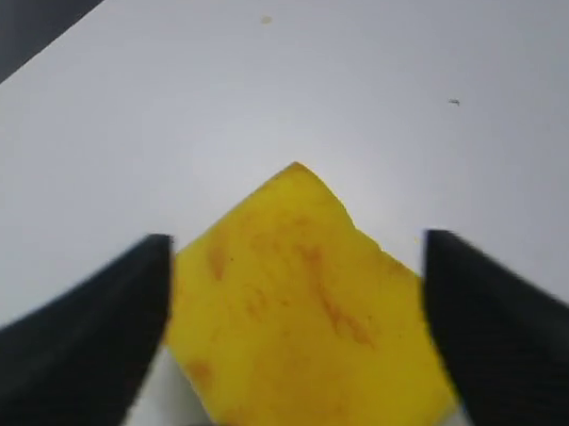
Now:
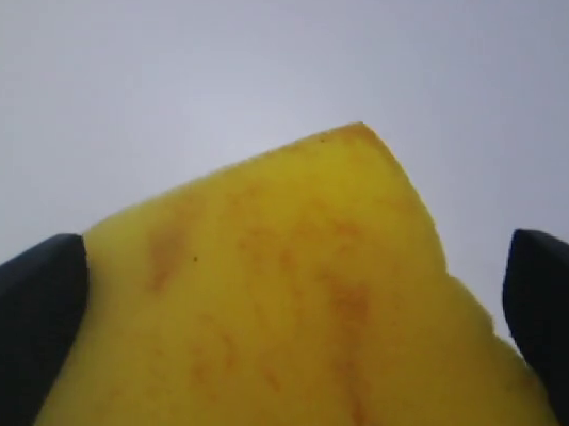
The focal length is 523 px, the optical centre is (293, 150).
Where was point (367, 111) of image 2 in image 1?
[289, 136]
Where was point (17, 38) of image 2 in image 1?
[56, 168]
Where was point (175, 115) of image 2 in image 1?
[171, 183]
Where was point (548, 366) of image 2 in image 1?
on the gripper
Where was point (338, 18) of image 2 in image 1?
[255, 77]
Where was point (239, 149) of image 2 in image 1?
[216, 190]
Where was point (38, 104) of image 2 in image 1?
[86, 206]
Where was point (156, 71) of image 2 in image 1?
[149, 158]
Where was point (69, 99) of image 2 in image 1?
[103, 196]
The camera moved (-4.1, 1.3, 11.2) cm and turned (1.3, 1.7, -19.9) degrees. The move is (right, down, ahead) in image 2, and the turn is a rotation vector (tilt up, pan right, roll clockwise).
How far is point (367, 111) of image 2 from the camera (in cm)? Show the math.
In image 1: (289, 136)
Lens distortion: small
Without the rotation = (289, 136) rotated by (-1.3, -1.7, 19.9) degrees = (277, 144)
Shift in x = 277 − 367 = -90 px
Pixels from centre = 277 − 293 = -16 px
Depth = (focal length × move right − pixels from centre × move ahead) ÷ shift = (523 × (-4.1) − (-16) × 11.2) ÷ (-90) = (-2144.3 − (-179.2)) ÷ (-90) = -1965.1 ÷ (-90) = 21.8 cm
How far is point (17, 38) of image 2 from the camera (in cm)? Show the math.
In image 1: (56, 168)
Lens distortion: small
Without the rotation = (56, 168) rotated by (-1.3, -1.7, 19.9) degrees = (44, 94)
Shift in y = 94 − 38 = 56 px
Pixels from centre = 94 − 150 = -56 px
Depth = (focal length × move down − pixels from centre × move ahead) ÷ shift = (523 × 1.3 − (-56) × 11.2) ÷ 56 = (679.9 − (-627.2)) ÷ 56 = 1307.1 ÷ 56 = 23.3 cm
